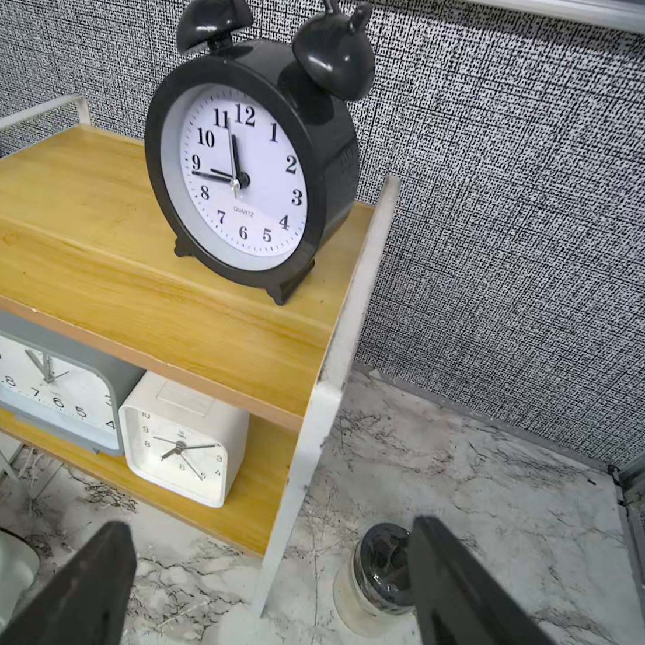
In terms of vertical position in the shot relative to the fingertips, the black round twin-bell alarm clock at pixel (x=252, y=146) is further up.
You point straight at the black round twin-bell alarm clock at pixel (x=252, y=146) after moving 1.0 cm to the left and 7.5 cm up.
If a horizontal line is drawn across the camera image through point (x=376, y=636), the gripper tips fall above it.
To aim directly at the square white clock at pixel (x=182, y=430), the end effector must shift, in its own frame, down.
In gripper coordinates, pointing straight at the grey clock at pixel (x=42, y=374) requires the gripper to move down.
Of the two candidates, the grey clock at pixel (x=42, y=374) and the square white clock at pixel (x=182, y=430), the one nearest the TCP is the square white clock.
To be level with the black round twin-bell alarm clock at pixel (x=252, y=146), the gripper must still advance 12.7 cm.
